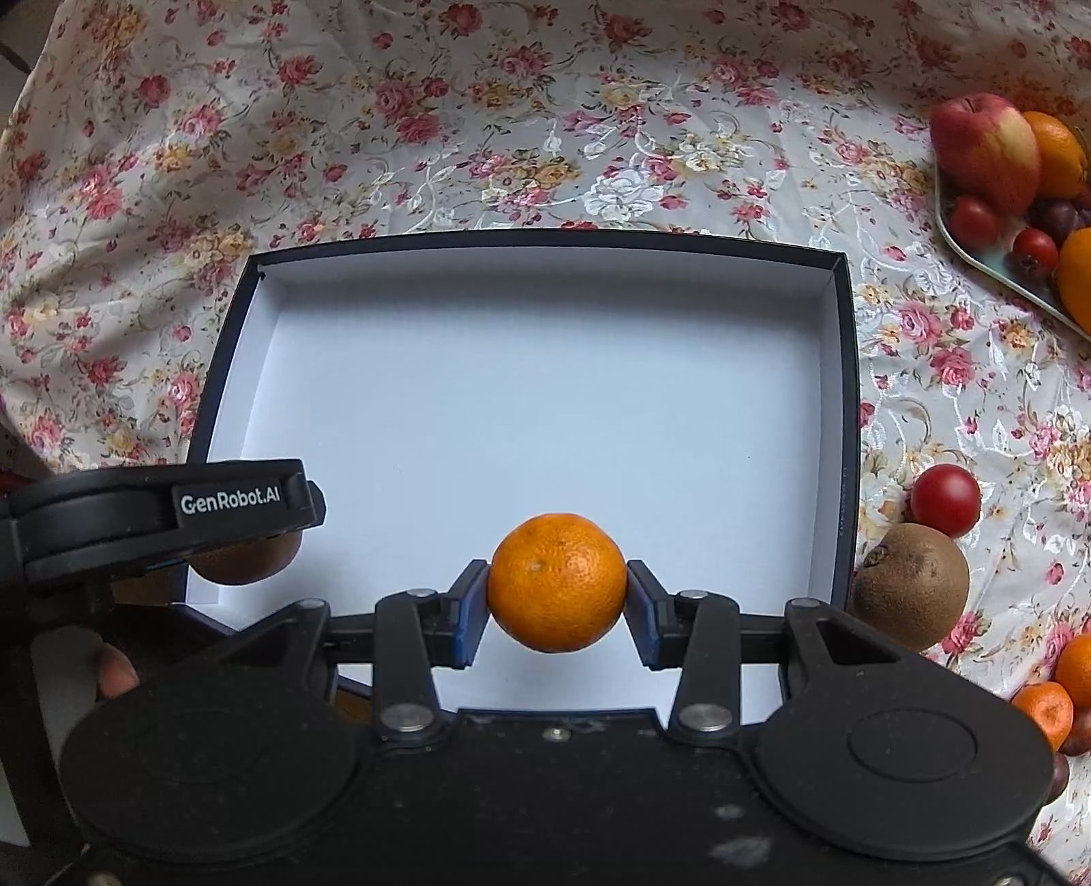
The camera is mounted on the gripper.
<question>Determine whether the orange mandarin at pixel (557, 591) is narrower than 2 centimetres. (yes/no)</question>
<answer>No.</answer>
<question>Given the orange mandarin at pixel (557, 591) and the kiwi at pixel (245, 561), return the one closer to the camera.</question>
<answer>The orange mandarin, I think.</answer>
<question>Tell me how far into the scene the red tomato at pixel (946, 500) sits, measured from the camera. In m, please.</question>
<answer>It's 0.166 metres away.</answer>
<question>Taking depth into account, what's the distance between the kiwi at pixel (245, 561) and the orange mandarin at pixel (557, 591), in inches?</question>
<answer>5.1 inches or so.</answer>
